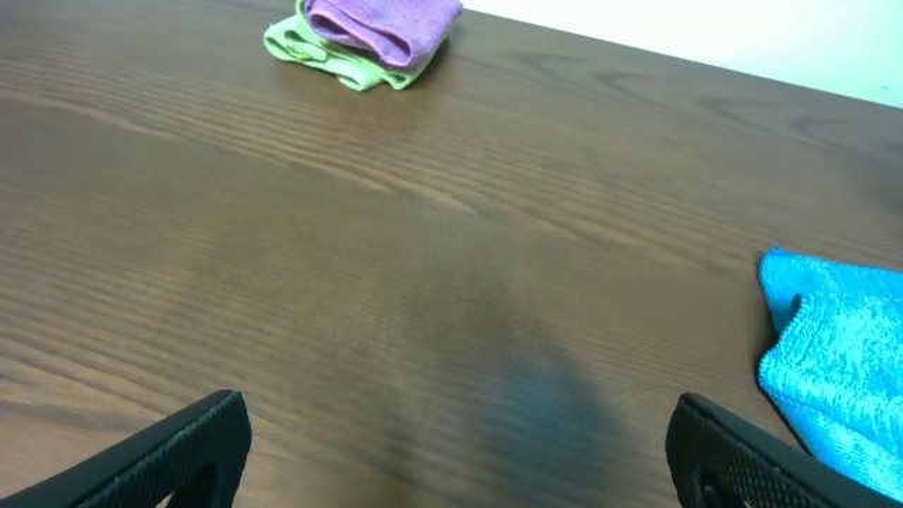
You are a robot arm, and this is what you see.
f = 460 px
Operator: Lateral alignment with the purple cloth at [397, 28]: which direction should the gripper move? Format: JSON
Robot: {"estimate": "left"}
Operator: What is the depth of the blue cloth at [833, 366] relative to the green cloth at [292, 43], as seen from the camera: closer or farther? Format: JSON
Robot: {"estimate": "closer"}
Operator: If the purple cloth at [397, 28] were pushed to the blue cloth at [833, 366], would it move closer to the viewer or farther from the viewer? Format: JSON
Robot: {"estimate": "closer"}
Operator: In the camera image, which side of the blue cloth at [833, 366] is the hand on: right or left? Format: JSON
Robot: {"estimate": "left"}
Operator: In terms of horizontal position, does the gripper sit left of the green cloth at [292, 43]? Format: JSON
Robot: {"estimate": false}
